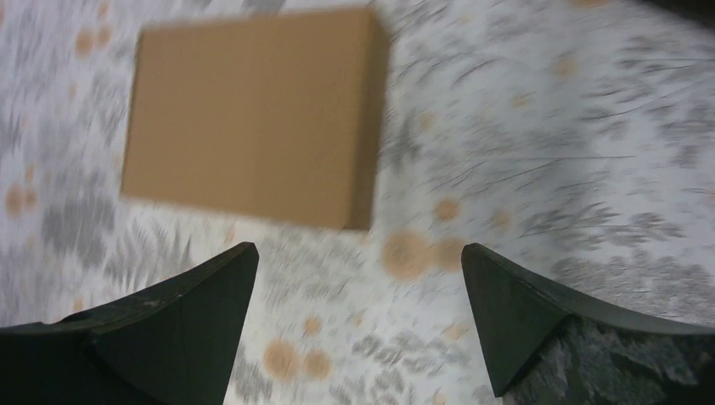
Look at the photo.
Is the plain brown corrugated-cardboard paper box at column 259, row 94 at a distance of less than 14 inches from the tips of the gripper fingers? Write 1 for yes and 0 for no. 1
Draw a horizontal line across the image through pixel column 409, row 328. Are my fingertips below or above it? above
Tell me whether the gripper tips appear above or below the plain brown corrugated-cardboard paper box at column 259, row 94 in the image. below
